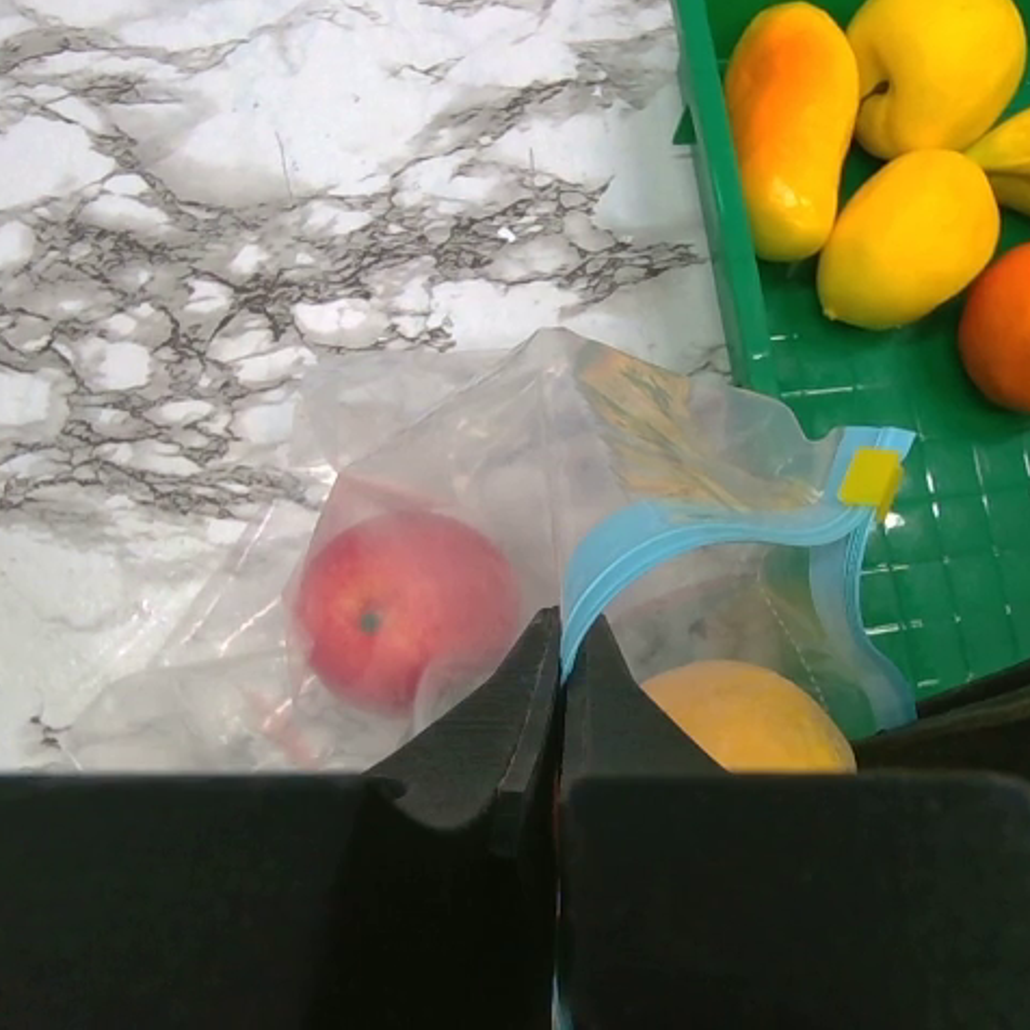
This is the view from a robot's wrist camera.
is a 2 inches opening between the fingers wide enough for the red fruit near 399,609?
no

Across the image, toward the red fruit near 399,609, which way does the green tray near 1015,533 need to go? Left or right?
left

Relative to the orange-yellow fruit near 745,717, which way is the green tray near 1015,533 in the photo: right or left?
right

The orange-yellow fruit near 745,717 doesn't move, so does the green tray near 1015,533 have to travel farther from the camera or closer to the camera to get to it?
closer

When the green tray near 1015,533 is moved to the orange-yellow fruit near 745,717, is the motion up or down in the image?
down

